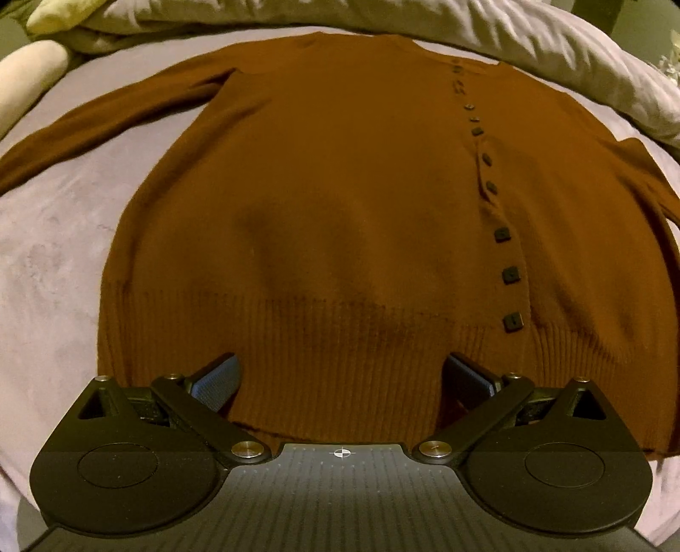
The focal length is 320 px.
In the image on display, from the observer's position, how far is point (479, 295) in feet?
0.50

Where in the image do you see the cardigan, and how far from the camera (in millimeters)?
(340, 204), 177 millimeters

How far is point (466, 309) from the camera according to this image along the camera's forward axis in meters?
0.15

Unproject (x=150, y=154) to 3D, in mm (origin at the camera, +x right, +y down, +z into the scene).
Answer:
(-155, -103, 212)

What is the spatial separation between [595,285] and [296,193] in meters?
0.20

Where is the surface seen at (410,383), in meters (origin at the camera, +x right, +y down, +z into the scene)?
(0.031, 0.046, 0.134)

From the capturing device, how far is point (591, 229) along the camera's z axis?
0.19 m

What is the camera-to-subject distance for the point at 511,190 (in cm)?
19.8

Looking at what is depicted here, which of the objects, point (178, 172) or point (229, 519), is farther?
point (178, 172)

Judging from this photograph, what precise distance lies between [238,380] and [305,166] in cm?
13.6

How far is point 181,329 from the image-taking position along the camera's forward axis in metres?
0.14

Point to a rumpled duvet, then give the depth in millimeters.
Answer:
[531, 38], 353 millimeters

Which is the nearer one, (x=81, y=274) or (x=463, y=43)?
(x=81, y=274)

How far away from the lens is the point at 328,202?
17.7cm

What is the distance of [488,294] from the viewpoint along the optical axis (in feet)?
0.51

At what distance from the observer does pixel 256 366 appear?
13.8 cm

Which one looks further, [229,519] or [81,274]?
[81,274]

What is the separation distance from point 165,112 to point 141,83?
107 mm

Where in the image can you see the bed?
[46,237]

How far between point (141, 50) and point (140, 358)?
587 millimetres
